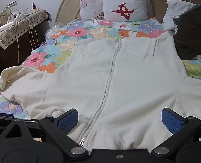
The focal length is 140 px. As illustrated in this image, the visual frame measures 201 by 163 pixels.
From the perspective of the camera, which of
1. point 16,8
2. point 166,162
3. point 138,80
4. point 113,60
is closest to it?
point 166,162

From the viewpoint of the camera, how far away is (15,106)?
492 millimetres

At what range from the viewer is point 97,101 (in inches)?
16.87

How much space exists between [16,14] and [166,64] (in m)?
1.530

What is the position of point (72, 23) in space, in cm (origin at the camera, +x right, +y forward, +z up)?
(-25.0, 112.7, 49.3)

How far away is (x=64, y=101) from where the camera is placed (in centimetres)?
45.2

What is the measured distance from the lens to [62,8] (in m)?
1.266

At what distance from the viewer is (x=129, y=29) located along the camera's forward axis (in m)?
0.868

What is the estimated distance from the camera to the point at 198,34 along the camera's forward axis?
513 millimetres

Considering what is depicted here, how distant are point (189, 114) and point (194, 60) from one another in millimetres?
322

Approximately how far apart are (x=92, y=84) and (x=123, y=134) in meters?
0.228

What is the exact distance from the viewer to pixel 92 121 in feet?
1.191

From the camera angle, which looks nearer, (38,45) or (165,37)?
(165,37)

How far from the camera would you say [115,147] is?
0.281 m

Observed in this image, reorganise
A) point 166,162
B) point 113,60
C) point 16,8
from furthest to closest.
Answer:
1. point 16,8
2. point 113,60
3. point 166,162

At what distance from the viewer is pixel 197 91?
0.359 m

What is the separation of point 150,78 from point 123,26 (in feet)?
1.936

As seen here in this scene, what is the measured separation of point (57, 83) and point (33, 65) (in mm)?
296

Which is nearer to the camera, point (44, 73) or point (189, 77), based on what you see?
point (189, 77)

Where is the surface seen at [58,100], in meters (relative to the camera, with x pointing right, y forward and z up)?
(-0.141, 0.455, -0.063)

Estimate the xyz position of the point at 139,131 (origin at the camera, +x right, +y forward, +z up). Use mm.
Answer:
(91, 320, -120)

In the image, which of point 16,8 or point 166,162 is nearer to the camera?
point 166,162

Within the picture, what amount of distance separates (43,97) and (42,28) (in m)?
1.247
